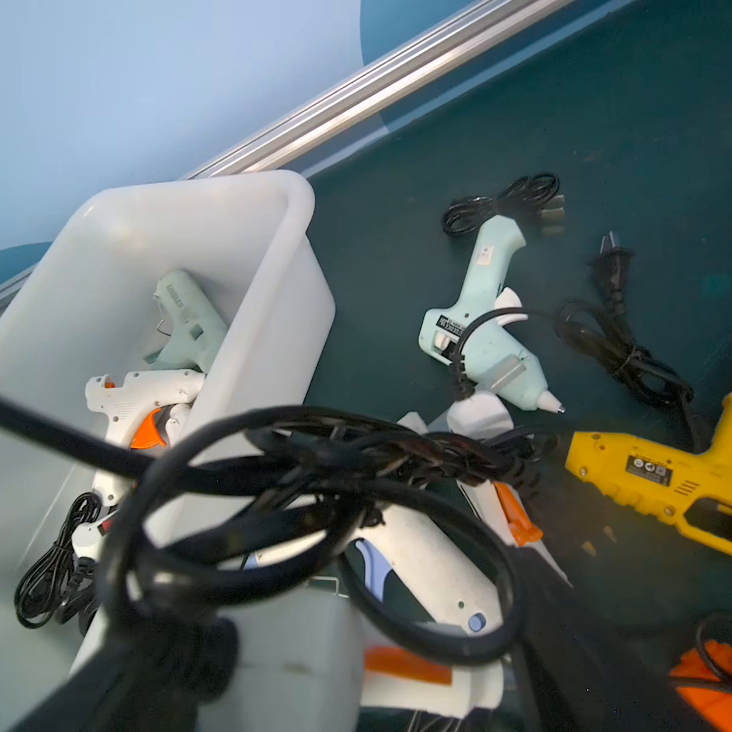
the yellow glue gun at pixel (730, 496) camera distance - 8.1 inches.
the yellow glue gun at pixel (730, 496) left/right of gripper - Right.
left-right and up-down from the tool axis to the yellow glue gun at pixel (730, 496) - 7.4 inches right; 2.6 inches down.
